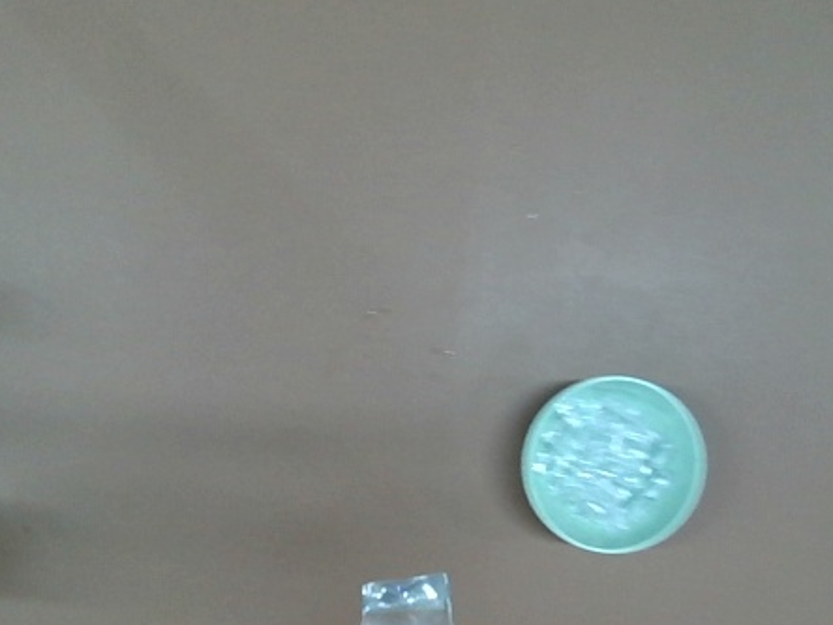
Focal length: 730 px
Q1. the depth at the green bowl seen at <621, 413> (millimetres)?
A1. 572 millimetres

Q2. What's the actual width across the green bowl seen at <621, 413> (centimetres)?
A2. 13.9 centimetres

